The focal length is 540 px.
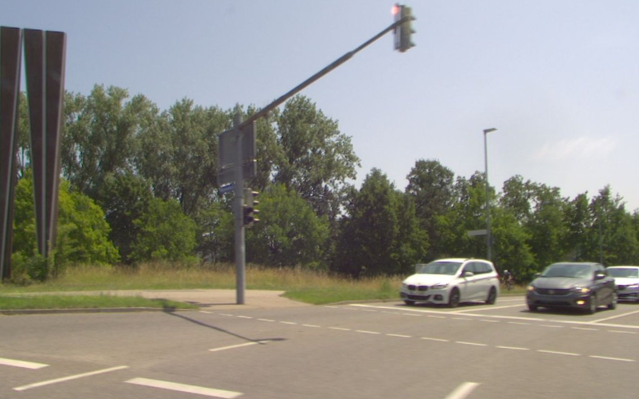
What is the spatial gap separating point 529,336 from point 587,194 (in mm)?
69145

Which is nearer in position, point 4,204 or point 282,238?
point 4,204

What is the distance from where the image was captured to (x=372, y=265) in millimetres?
73621

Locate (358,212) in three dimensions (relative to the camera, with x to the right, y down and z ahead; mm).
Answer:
(4564, 1552, 64081)

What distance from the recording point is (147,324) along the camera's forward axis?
10.6m

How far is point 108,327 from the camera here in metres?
10.1

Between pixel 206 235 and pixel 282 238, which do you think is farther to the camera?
pixel 206 235

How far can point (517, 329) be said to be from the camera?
38.3 ft

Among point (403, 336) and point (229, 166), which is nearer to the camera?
point (403, 336)

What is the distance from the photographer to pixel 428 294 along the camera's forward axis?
17.2 metres

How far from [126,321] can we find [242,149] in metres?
7.00

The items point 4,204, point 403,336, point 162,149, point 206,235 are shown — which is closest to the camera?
point 403,336

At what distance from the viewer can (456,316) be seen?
577 inches

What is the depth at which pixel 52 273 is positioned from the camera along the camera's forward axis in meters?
24.6

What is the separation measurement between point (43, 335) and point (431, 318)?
9.15m

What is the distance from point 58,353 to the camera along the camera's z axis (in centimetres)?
737

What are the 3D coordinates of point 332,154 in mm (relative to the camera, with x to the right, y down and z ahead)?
(1733, -6082, 78657)

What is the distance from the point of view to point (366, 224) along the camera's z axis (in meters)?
64.3

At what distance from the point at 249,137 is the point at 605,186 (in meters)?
77.9

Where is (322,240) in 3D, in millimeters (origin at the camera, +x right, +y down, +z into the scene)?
(278, 4776, 65013)

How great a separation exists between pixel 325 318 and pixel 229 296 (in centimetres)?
579

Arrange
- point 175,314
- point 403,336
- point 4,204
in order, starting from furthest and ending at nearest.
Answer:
1. point 4,204
2. point 175,314
3. point 403,336

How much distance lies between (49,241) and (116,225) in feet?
143
